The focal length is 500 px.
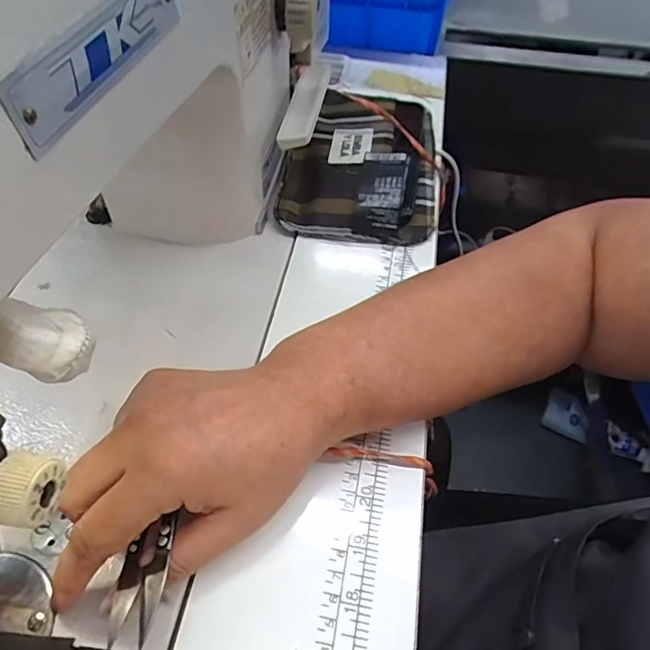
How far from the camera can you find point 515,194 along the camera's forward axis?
1.26m

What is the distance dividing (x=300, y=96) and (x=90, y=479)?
12.11 inches

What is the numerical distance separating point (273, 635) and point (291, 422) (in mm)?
94

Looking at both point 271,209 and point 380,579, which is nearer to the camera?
point 380,579

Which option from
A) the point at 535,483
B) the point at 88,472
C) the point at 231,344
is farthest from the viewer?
the point at 535,483

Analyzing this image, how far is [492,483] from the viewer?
110.7cm

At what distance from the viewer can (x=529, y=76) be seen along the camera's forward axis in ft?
2.27

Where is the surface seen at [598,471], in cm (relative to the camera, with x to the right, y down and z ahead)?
(59.4, 31.9, 108.0)

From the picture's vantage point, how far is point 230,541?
0.22m

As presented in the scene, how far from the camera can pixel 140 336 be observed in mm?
322

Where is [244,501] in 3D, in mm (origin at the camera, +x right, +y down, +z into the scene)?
(-36, 78, 221)

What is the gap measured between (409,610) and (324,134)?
0.37 metres

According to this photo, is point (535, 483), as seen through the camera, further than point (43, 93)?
Yes

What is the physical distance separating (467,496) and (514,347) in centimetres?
24.4

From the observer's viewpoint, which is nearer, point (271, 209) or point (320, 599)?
point (320, 599)

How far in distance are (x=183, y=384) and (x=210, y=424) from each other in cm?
3.3

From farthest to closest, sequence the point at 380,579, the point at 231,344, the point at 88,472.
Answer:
the point at 231,344 → the point at 380,579 → the point at 88,472

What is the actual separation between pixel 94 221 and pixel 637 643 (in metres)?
0.41

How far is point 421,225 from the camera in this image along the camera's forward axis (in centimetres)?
39.1

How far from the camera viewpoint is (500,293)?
283mm

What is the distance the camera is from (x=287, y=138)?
346mm

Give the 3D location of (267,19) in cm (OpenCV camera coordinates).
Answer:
(-3.7, -19.6, 31.8)

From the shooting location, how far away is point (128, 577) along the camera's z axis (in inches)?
8.26
